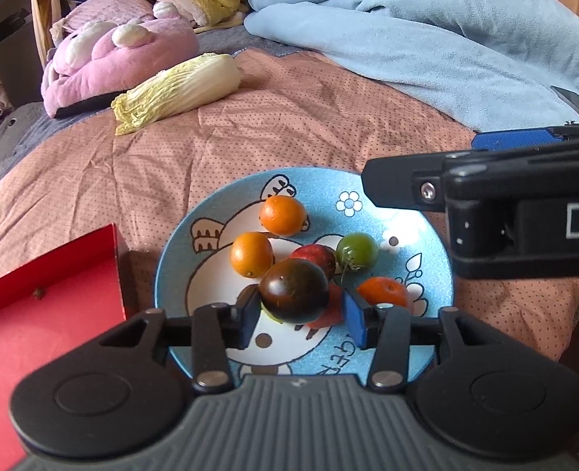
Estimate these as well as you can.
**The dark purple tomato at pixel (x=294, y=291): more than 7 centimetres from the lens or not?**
yes

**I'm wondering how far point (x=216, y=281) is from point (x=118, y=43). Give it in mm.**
466 millimetres

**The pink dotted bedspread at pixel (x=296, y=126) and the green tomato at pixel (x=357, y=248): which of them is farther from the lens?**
the pink dotted bedspread

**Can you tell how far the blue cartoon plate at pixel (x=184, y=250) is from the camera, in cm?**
21.4 centimetres

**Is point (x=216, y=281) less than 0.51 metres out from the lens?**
yes

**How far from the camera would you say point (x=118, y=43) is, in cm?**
37.3 centimetres

